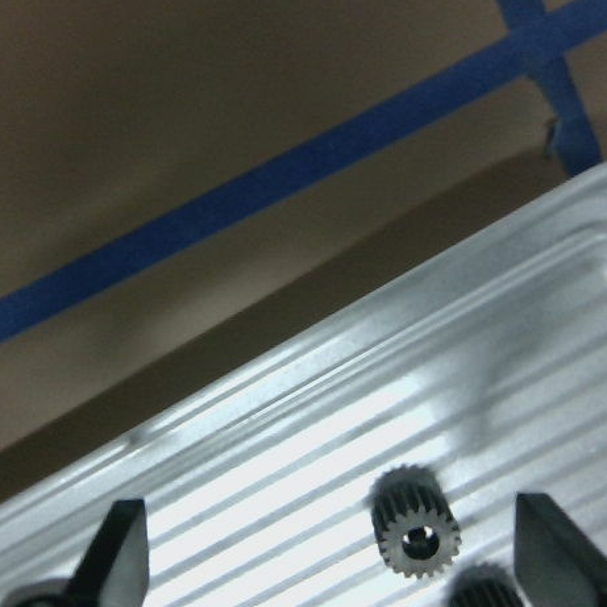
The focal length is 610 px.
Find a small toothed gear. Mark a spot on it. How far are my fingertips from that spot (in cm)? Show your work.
Where the fingertips would meet: pixel (326, 511), depth ≈ 16.0 cm
Small toothed gear: pixel (415, 527), depth ≈ 16.0 cm
Ahead = object depth − fingertip depth = 16.0 − 16.0 = 0.0 cm
Right of the fingertips ≈ 2.3 cm
Down from the fingertips ≈ 0.4 cm
Distance = √(ahead² + right² + down²) = √(0.0² + 2.3² + 0.4²) = 2.3 cm
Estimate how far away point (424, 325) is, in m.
0.158
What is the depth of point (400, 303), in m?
0.156
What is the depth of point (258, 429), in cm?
16.2
